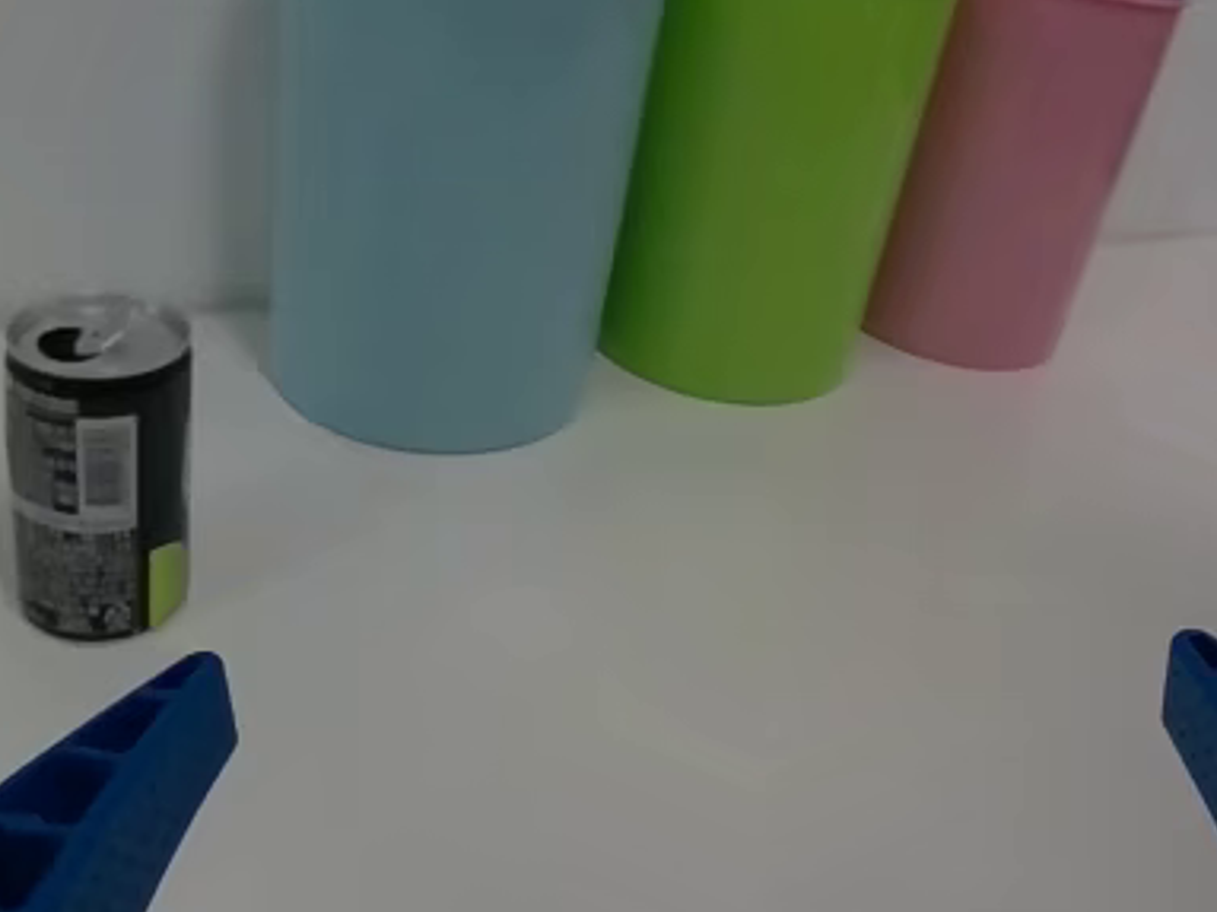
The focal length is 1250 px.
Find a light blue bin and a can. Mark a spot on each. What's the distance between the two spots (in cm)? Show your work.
Light blue bin: at (459, 119), depth ≈ 47.7 cm
Can: at (96, 417), depth ≈ 36.9 cm
Gap in the image plane ≈ 13.7 cm
Depth gap = 47.7 − 36.9 = 10.8 cm
Total distance = √(gap in the image plane² + depth gap²) = √(13.7² + 10.8²) = 17.4 cm
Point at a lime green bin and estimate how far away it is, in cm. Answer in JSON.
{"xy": [786, 100], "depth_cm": 56.7}
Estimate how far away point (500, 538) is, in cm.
49.7
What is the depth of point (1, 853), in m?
0.114
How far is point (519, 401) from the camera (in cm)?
55.1
